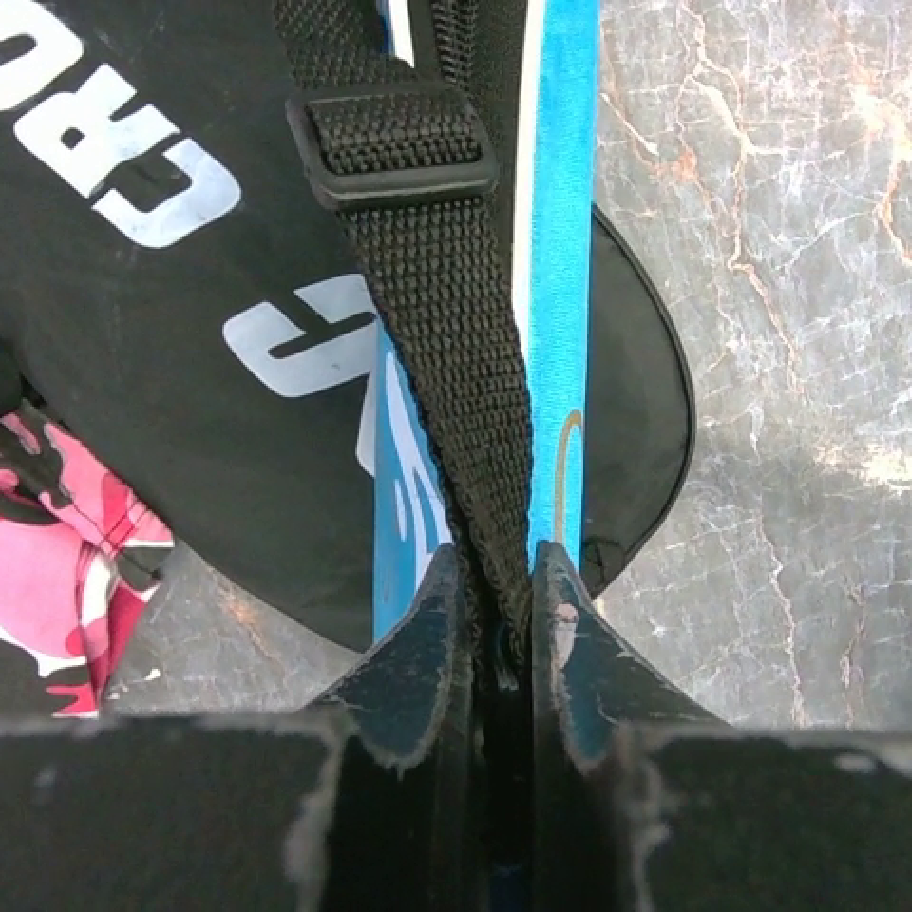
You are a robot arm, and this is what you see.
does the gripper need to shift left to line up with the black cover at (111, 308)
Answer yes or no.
yes
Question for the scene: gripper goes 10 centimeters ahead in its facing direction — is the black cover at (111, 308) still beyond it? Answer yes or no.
yes
